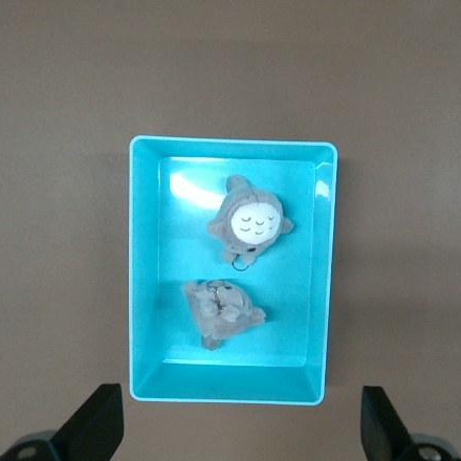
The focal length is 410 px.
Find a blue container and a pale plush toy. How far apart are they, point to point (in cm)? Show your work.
Blue container: at (275, 361), depth ≈ 60.4 cm
Pale plush toy: at (248, 222), depth ≈ 50.7 cm
Offset across the image ≈ 20.2 cm
Depth offset = 60.4 − 50.7 = 9.7 cm
Distance = √(offset across the image² + depth offset²) = √(20.2² + 9.7²) = 22.4 cm
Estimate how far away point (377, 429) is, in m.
0.126
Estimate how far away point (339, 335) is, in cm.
60.1
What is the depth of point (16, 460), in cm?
10.3
